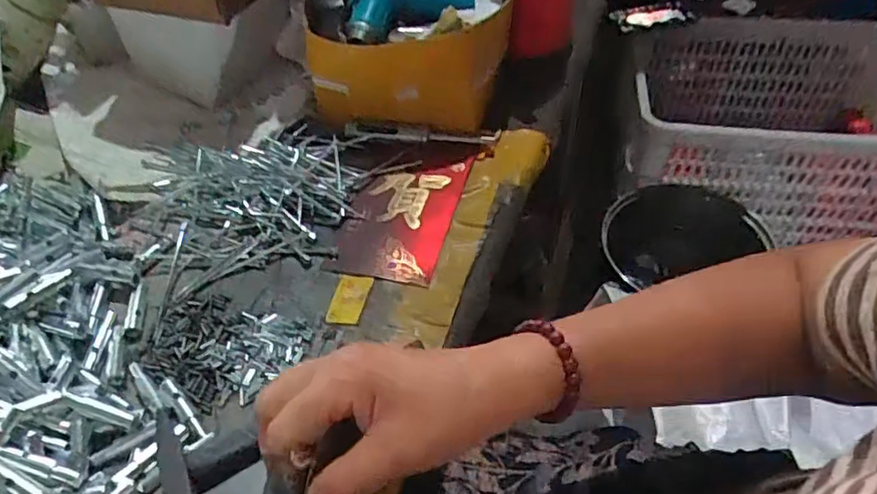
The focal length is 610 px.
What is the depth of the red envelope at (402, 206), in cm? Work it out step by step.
Endpoints: (433, 143), (381, 279)
Physical size ≈ 11.9 cm
Size in pixels = √((433 − 381)² + (279 − 143)²) = 146 px
Distance from the camera = focal length × physical size / size in pixels = 610 × 11.9 / 146 = 49.7 cm
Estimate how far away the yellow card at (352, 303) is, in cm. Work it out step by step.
Endpoints: (358, 276), (340, 325)
Physical size ≈ 3.8 cm
Size in pixels = √((358 − 340)² + (325 − 276)²) = 52 px
Distance from the camera = focal length × physical size / size in pixels = 610 × 3.8 / 52 = 44.6 cm
